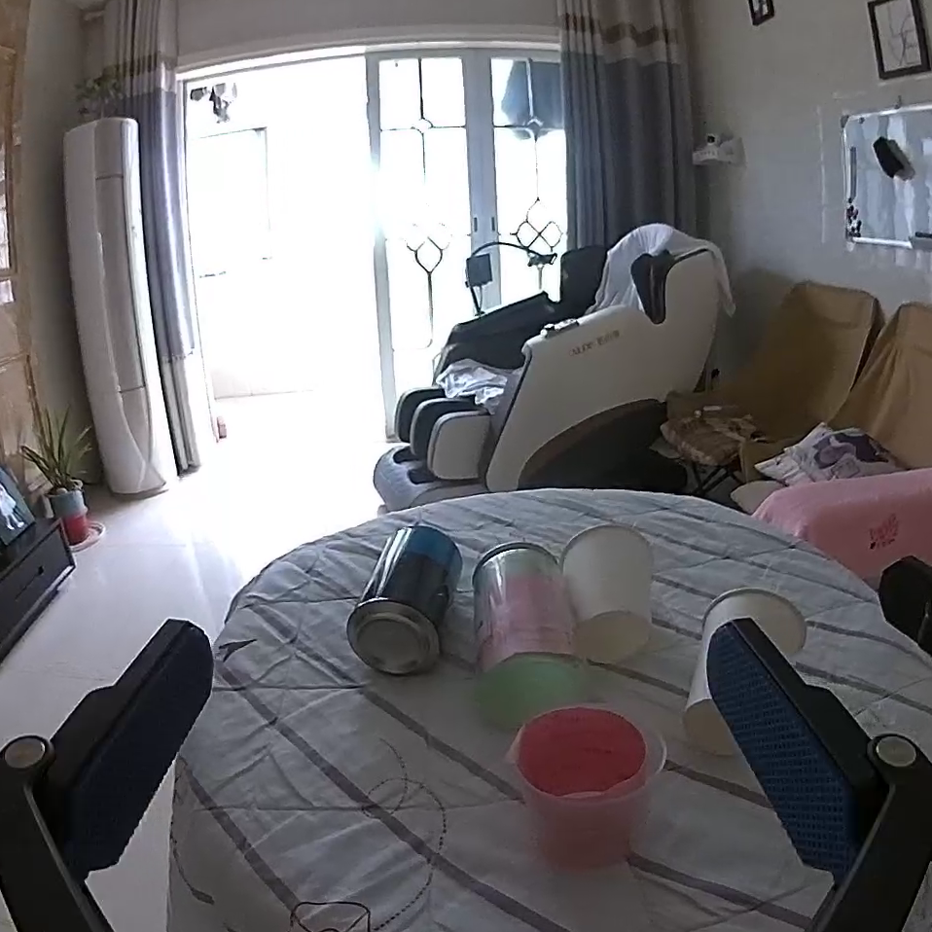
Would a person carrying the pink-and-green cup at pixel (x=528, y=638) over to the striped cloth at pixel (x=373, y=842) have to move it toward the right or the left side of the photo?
left
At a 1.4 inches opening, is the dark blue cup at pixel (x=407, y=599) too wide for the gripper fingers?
yes
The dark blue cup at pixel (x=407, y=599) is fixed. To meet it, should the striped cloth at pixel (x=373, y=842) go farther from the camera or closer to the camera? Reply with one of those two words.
farther
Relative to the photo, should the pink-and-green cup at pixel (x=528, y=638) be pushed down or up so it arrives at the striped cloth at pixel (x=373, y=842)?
down
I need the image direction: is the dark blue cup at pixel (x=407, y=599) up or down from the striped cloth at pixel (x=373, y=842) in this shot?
up
